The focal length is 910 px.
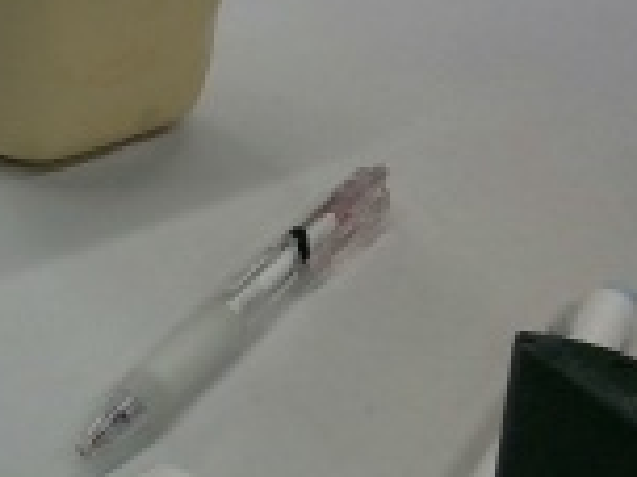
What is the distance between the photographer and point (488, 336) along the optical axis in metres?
0.252

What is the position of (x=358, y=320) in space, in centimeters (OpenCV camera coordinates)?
(0.9, 2.1, 24.3)

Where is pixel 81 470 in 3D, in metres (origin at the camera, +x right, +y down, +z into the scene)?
(-0.048, 0.047, 0.177)

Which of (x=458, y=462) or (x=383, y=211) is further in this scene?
(x=383, y=211)

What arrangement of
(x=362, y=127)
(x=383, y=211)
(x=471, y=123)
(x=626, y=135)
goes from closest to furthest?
(x=383, y=211)
(x=362, y=127)
(x=471, y=123)
(x=626, y=135)

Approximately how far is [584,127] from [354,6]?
0.116m

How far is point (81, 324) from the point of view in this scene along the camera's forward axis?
0.212m

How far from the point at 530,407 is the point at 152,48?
0.640 ft

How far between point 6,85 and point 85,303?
68 millimetres

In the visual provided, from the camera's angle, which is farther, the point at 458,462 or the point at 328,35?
the point at 328,35

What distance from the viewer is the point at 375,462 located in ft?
0.668

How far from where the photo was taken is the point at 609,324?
0.254m

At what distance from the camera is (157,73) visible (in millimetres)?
271

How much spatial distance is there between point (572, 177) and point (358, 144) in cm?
7.4

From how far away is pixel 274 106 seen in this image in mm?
332

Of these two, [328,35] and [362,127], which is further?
[328,35]

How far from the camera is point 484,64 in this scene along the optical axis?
40.8cm

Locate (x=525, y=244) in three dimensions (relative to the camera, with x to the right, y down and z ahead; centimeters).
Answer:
(6.0, 0.3, 29.6)

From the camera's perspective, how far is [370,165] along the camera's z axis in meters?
0.314

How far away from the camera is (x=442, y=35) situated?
424 millimetres

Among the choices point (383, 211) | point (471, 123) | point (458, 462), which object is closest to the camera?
point (458, 462)

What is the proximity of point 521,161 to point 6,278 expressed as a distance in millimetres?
194

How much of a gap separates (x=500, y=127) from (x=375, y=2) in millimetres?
113
